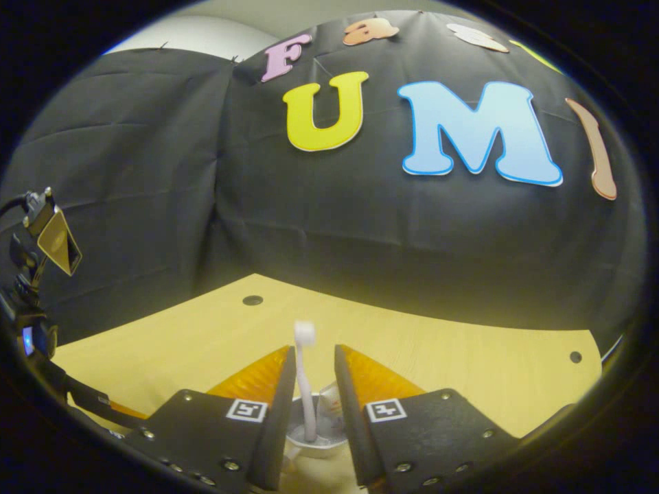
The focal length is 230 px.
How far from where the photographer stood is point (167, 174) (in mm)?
652

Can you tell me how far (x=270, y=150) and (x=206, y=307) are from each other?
57.0 cm

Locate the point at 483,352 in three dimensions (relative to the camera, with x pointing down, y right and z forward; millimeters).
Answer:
(234, 312, 312)

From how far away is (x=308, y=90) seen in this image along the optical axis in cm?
55.0

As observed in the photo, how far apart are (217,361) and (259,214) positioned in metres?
0.530

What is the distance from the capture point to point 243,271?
2.515 feet

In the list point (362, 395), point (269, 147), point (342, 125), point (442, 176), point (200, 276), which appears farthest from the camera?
point (200, 276)

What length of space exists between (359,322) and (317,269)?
0.219 metres

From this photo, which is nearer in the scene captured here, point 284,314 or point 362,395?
point 362,395

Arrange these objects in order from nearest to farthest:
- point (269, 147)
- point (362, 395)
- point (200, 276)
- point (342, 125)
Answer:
1. point (362, 395)
2. point (342, 125)
3. point (269, 147)
4. point (200, 276)

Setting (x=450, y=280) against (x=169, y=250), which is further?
(x=169, y=250)

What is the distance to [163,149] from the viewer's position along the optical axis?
0.603m

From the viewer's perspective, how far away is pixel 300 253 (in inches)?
25.12

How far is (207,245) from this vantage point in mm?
837

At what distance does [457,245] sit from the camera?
409 millimetres

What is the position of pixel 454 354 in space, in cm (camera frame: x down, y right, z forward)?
(22.9, 24.3, 32.5)

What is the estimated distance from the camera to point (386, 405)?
61 millimetres

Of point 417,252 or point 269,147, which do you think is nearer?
point 417,252

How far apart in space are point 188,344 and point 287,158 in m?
0.614

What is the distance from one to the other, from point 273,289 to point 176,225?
523mm

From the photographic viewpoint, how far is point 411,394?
7.2 cm

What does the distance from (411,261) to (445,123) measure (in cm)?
37.0

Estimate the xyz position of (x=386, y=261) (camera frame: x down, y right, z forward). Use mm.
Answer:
(39, 136, 509)
